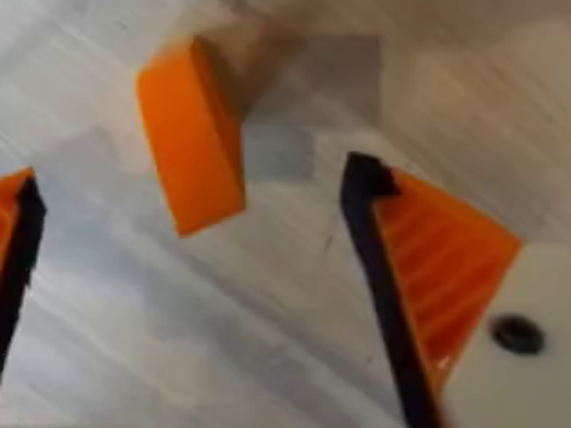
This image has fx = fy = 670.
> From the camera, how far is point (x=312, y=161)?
I'd say 10.5in.
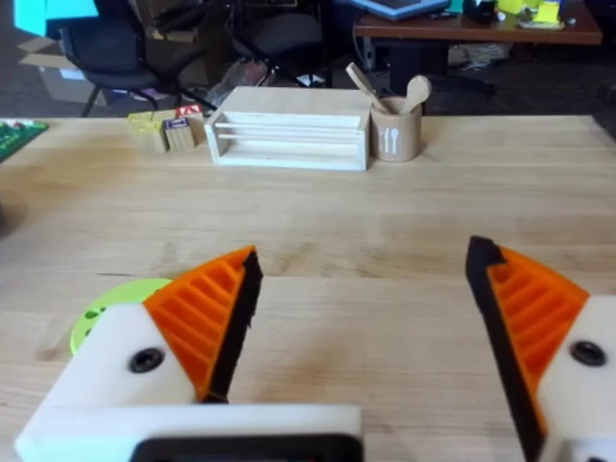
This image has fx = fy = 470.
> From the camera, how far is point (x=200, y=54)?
I'd say 90.8in.
